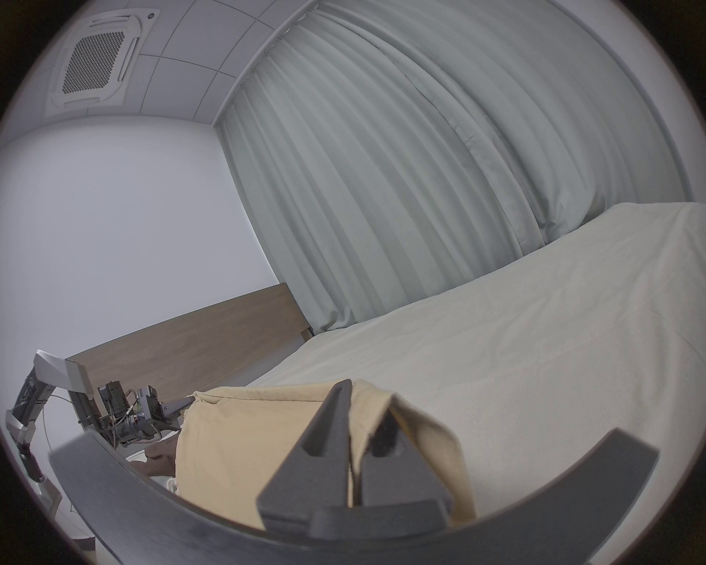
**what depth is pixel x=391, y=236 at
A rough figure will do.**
~97 cm

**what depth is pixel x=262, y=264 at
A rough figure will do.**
~142 cm

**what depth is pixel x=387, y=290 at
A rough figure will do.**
~107 cm

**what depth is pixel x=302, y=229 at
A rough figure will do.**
~124 cm

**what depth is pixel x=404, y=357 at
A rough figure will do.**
~46 cm

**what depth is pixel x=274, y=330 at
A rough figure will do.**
~118 cm

